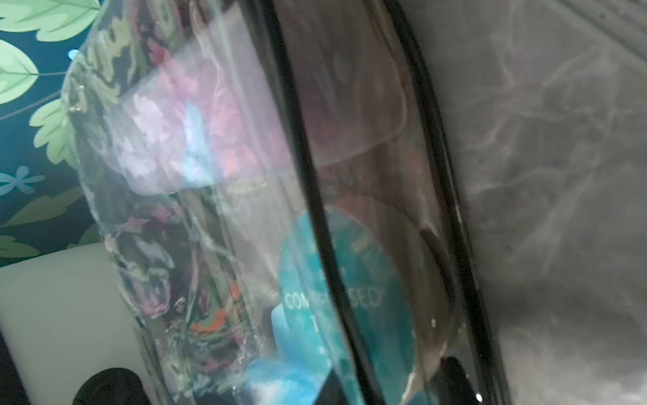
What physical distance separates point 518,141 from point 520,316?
4.3cm

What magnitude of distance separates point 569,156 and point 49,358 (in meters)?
0.28

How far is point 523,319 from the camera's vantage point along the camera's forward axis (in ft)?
0.28

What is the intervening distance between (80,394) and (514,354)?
23.3cm

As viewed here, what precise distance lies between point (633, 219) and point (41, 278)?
0.32 meters

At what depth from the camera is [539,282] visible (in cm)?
8.0

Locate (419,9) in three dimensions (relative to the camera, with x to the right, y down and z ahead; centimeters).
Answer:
(2.4, -4.5, 8.3)

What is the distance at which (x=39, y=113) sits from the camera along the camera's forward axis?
27.7 centimetres

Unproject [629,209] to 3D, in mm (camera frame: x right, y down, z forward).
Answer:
(60, 2, 62)

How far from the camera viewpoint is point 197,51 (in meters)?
0.08

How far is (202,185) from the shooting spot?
10.1 centimetres

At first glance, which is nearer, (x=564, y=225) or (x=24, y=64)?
(x=564, y=225)

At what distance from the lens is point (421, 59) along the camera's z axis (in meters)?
0.08

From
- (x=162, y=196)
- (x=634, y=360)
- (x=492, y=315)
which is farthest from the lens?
(x=162, y=196)

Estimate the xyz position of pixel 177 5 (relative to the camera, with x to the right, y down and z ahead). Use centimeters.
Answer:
(-2.9, -3.8, 7.7)

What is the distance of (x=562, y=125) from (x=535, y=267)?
3.3 centimetres

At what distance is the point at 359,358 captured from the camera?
66mm

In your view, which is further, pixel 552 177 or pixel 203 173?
pixel 203 173

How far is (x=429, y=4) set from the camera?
0.264ft

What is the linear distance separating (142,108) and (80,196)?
28.5 centimetres

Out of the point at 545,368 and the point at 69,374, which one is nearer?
the point at 545,368

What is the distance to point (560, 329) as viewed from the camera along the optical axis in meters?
0.08

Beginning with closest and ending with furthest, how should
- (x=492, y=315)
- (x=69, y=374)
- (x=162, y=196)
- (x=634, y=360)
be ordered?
(x=634, y=360) < (x=492, y=315) < (x=162, y=196) < (x=69, y=374)
